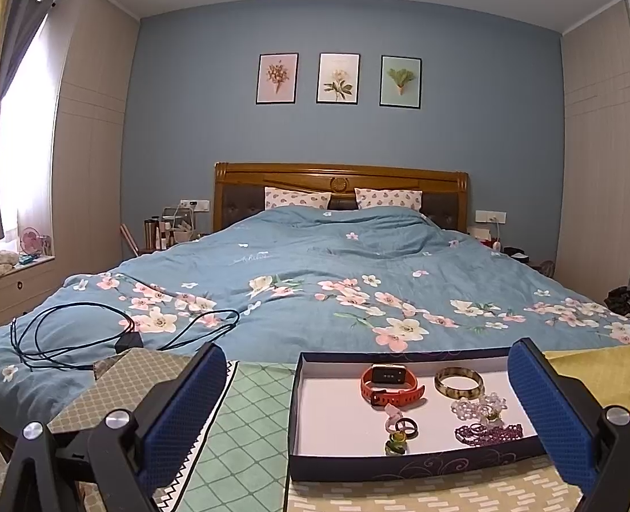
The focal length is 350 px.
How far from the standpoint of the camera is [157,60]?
7.951 ft

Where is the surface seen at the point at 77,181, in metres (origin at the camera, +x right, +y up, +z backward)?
(-1.753, 0.508, -2.089)

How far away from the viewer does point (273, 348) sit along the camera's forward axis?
613 millimetres

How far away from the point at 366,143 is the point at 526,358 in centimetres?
246.3

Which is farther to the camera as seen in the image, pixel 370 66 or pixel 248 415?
pixel 370 66

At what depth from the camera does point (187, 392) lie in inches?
3.51

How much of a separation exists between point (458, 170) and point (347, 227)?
1.014m

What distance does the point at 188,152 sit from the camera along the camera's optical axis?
2.536 metres

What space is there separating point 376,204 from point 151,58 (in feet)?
7.481

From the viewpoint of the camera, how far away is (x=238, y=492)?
233 millimetres

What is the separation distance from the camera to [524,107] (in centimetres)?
219.1

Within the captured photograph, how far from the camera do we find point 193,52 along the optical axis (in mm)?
2387

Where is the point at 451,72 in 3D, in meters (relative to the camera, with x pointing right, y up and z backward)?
(0.976, 1.373, -2.215)

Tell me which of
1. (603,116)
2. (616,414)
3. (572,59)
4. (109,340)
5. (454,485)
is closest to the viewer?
(616,414)

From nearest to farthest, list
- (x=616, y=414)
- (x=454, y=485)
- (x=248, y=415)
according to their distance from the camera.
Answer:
(x=616, y=414) < (x=454, y=485) < (x=248, y=415)

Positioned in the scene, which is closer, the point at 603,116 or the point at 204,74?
the point at 603,116

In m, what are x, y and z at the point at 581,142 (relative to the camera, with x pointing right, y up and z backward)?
(1.947, 0.851, -1.958)

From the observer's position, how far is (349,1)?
2.193m

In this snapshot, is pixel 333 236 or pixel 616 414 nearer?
pixel 616 414

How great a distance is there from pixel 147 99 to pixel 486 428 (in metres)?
3.080

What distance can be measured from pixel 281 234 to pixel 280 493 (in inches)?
63.89

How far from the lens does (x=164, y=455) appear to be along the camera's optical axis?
0.071 metres

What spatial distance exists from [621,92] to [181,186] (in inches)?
127.94
